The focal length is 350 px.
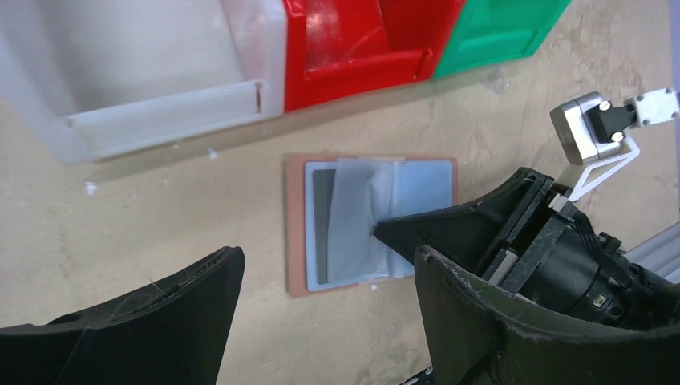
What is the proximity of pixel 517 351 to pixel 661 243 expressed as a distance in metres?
0.602

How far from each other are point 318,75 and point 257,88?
3.9 centimetres

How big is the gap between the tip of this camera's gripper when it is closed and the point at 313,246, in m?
0.117

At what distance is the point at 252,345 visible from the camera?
0.812 ft

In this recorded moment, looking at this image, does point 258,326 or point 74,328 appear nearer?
point 74,328

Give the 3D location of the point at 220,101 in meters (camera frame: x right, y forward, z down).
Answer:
(-0.068, 0.189, -0.052)

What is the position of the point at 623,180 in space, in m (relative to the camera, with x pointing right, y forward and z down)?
(0.361, 0.442, -0.020)

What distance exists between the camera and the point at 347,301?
279 mm

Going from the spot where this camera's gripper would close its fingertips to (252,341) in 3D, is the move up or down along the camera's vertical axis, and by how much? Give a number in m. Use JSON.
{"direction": "down", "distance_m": 0.080}

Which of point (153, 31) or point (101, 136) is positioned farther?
point (153, 31)

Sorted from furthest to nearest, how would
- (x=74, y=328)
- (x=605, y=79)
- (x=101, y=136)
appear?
(x=605, y=79)
(x=101, y=136)
(x=74, y=328)

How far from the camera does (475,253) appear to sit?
23.9 cm

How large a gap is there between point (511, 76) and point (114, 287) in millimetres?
379

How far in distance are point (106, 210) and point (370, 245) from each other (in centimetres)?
18.5

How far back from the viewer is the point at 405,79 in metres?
0.250

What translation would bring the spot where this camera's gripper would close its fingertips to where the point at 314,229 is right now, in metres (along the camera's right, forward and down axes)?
(-0.015, 0.114, 0.001)

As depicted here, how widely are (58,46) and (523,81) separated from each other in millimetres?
381

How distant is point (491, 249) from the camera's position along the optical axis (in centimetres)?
22.8

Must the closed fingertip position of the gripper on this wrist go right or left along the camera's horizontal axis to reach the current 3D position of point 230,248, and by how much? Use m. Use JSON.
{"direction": "left", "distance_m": 0.037}

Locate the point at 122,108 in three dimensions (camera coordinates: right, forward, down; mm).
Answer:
(-109, 167, -43)

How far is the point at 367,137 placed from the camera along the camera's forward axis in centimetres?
27.8

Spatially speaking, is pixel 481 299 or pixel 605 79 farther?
pixel 605 79

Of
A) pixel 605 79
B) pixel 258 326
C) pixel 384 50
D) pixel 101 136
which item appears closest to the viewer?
pixel 101 136

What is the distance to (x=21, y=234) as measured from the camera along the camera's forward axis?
18.8 centimetres

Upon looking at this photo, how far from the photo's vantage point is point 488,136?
335 mm

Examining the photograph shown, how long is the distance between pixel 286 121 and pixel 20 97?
0.143 meters

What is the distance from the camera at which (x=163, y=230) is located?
0.716 ft
